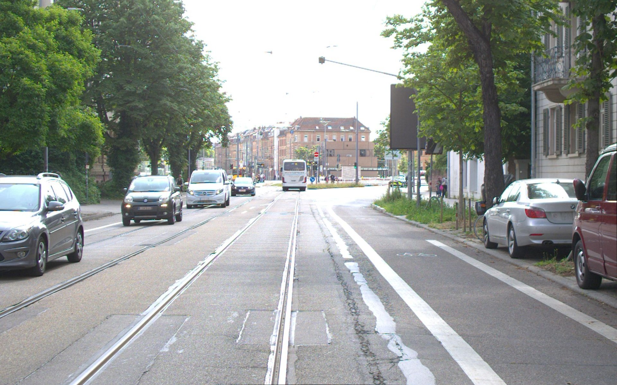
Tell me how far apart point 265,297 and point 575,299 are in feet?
13.0

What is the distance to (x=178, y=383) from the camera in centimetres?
793

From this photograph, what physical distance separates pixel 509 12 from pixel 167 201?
14.3 meters

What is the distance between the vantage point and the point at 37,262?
16193 mm

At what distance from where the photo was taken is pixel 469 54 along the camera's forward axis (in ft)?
90.2

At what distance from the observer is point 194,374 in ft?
27.1

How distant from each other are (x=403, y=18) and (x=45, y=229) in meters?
29.3

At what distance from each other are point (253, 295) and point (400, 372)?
212 inches

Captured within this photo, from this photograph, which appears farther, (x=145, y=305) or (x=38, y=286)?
(x=38, y=286)

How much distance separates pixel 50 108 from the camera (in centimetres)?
4033

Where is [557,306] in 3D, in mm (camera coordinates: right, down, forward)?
(3035, 1418, 13294)

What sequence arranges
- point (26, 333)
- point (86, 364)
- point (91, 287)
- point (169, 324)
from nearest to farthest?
point (86, 364), point (26, 333), point (169, 324), point (91, 287)

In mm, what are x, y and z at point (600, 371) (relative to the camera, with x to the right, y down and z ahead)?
(2364, 1460, 8844)

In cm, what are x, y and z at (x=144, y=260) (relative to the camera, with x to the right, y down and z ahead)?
(-285, 127, 1938)

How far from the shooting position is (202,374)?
823 centimetres

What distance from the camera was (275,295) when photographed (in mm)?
13803

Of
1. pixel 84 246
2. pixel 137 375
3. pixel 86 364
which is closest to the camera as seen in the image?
pixel 137 375

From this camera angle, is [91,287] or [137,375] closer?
[137,375]

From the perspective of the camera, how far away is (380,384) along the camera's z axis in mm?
7967

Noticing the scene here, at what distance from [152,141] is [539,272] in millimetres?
55949

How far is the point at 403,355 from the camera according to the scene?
9.16 metres

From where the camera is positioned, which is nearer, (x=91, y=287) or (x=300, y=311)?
(x=300, y=311)

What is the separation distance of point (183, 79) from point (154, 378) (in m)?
64.6
